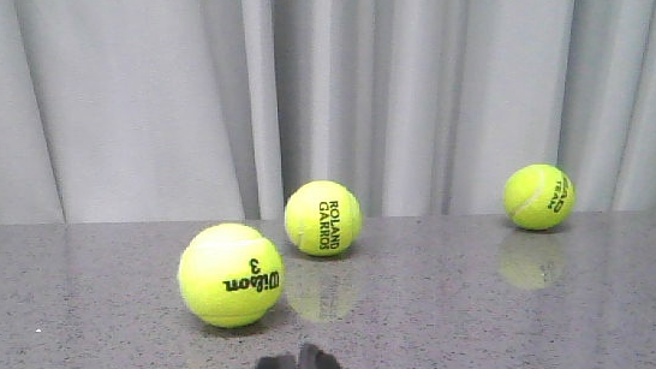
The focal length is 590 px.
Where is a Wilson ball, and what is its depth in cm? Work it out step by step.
Location: (230, 275)
Edge pixels: (177, 275), (284, 275)
Size in the image = 284 - 177 = 107 px
Physical size: about 6.9 cm
Distance from the camera = focal length * physical size / size in the image = 590 * 6.9 / 107 = 38.0 cm
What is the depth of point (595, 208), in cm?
68.7
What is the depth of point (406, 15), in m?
0.61
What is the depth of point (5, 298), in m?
0.45
